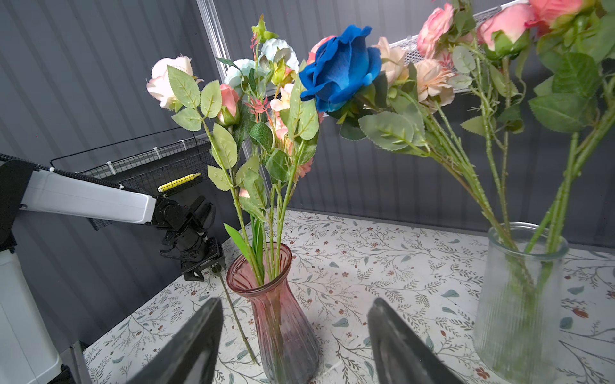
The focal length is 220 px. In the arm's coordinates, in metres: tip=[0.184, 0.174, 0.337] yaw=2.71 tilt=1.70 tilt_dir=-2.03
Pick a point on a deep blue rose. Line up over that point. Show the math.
Deep blue rose: at (344, 68)
Spot straight below the gripper: below the image
Gap right in the image ~ 0.067 m
Gap up in the image ~ 0.129 m
Image right, in the arm's axes = (cos(yaw), sin(yaw)) = (cos(2.71), sin(2.71)) = (-0.908, 0.418)
Image up, in the arm's axes = (-sin(yaw), cos(yaw)) = (-0.418, -0.908)
Move = gap right * image right + gap up * image up = 0.067 * (-0.908, 0.418) + 0.129 * (-0.418, -0.908) = (-0.115, -0.089) m
Target = tip + move = (0.184, 0.174) + (-0.115, -0.089) = (0.069, 0.085) m
Length of the move = sqrt((-0.115)**2 + (-0.089)**2) = 0.145 m
Already lined up (within 0.02 m)? 0.145 >= 0.02, so no
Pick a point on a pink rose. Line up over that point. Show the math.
Pink rose: at (436, 26)
Spot straight below the gripper: below the image
Gap right in the image ~ 0.238 m
Gap up in the image ~ 0.280 m
Image right, in the arm's axes = (cos(yaw), sin(yaw)) = (cos(2.71), sin(2.71)) = (-0.908, 0.418)
Image up, in the arm's axes = (-sin(yaw), cos(yaw)) = (-0.418, -0.908)
Move = gap right * image right + gap up * image up = 0.238 * (-0.908, 0.418) + 0.280 * (-0.418, -0.908) = (-0.333, -0.155) m
Target = tip + move = (0.184, 0.174) + (-0.333, -0.155) = (-0.149, 0.019) m
Length of the move = sqrt((-0.333)**2 + (-0.155)**2) = 0.367 m
Already lined up (within 0.02 m)? 0.367 >= 0.02, so no
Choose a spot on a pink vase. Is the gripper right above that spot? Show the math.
Pink vase: at (285, 332)
Spot straight below the gripper: below the image
Gap right in the image ~ -0.065 m
Gap up in the image ~ 0.165 m
Image right, in the arm's axes = (cos(yaw), sin(yaw)) = (cos(2.71), sin(2.71)) = (-0.908, 0.418)
Image up, in the arm's axes = (-sin(yaw), cos(yaw)) = (-0.418, -0.908)
Move = gap right * image right + gap up * image up = -0.065 * (-0.908, 0.418) + 0.165 * (-0.418, -0.908) = (-0.010, -0.177) m
Target = tip + move = (0.184, 0.174) + (-0.010, -0.177) = (0.174, -0.003) m
Length of the move = sqrt((-0.010)**2 + (-0.177)**2) = 0.177 m
Lined up (within 0.02 m)? 0.177 >= 0.02, so no
